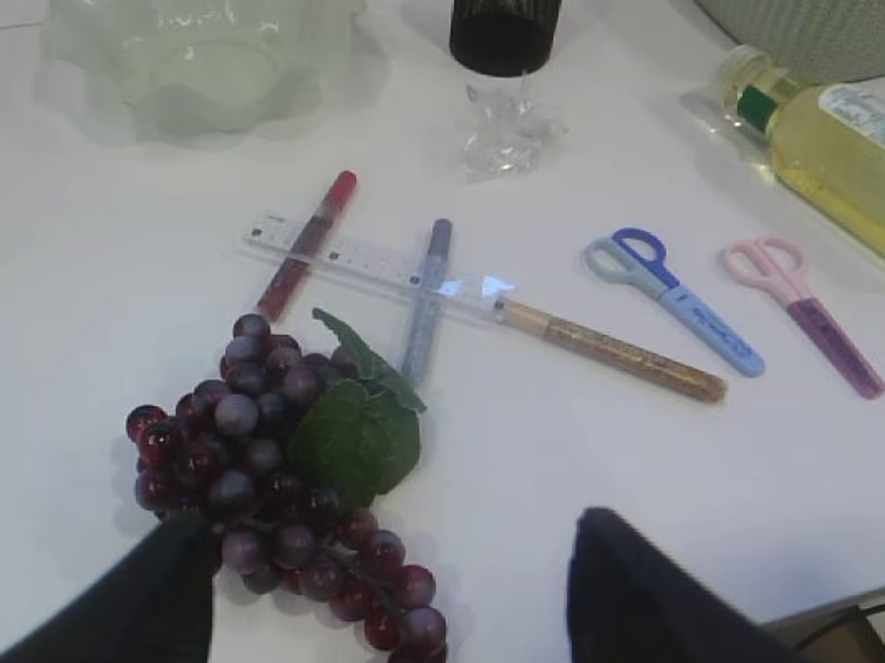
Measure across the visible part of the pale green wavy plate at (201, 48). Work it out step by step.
Real span: about 18.3 cm
Opposite edges: (63, 59), (343, 59)
Span in pixels = 343 - 63 = 280 px
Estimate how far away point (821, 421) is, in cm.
42.7
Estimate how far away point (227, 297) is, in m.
0.468
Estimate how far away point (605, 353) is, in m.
0.441
